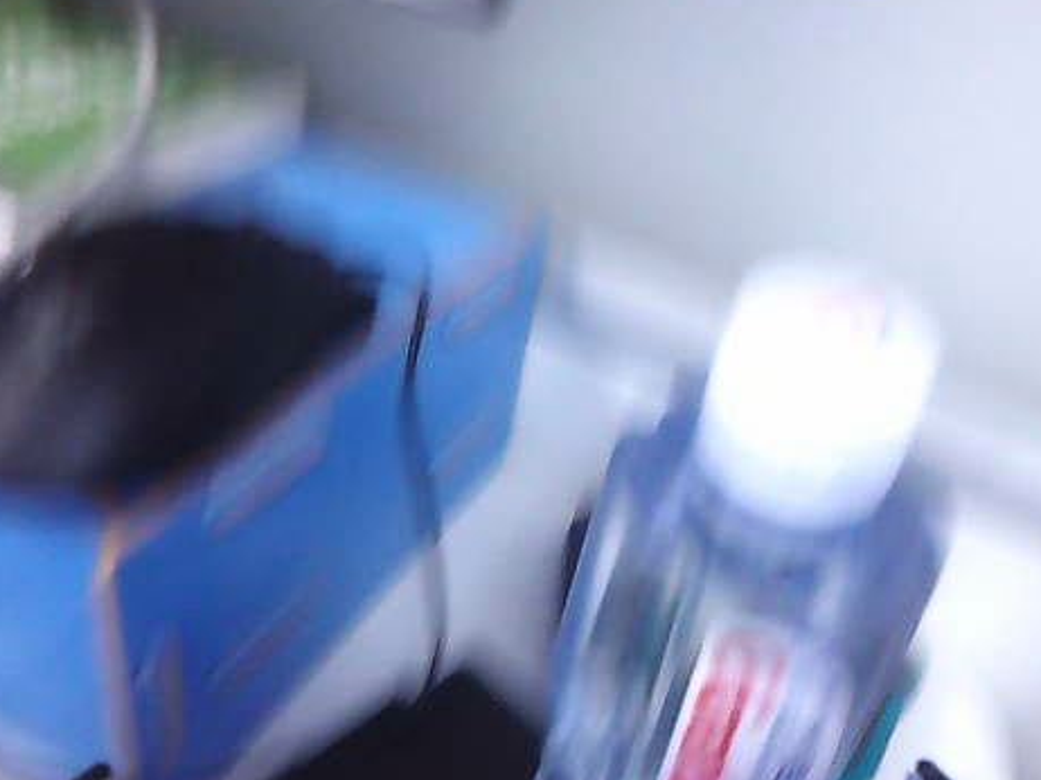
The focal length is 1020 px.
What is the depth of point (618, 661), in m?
0.175
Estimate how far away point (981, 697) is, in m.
0.399
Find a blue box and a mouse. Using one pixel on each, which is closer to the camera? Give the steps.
Blue box: at (285, 548), depth ~ 28.9 cm
Mouse: at (127, 346), depth ~ 24.4 cm
Compare the depths: 24.4 < 28.9
Closer: mouse
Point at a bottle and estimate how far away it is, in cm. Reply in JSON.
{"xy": [744, 616], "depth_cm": 15.6}
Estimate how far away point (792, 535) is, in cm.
15.6
